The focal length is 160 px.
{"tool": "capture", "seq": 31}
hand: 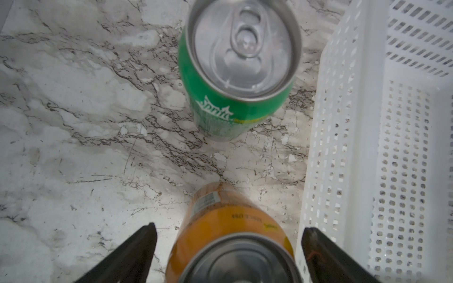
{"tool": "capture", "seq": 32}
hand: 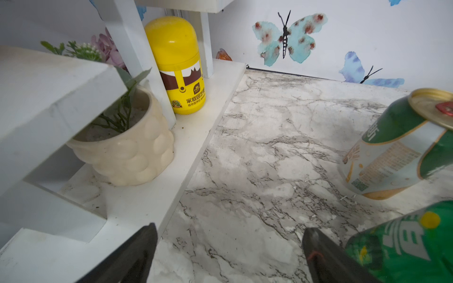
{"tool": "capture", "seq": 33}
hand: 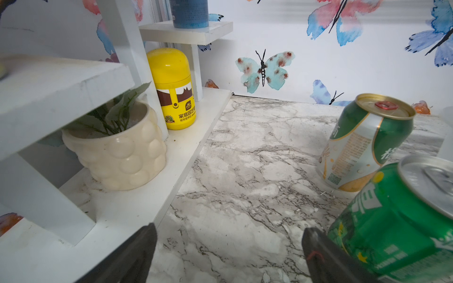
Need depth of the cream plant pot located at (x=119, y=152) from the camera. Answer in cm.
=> 17.1 cm
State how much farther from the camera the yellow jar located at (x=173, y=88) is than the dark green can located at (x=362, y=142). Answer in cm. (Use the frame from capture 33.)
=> 7.9 cm
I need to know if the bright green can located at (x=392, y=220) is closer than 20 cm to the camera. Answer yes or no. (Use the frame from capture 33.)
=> yes
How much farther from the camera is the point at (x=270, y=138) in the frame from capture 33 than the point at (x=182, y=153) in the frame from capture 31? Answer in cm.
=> 14.1 cm
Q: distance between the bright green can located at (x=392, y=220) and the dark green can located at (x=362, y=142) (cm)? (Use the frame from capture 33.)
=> 9.3 cm
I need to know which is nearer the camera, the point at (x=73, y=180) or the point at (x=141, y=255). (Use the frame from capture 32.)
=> the point at (x=141, y=255)
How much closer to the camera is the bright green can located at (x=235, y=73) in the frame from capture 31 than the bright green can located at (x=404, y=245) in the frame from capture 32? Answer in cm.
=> 3.4 cm
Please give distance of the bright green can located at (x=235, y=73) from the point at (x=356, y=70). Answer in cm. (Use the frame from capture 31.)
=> 8.4 cm
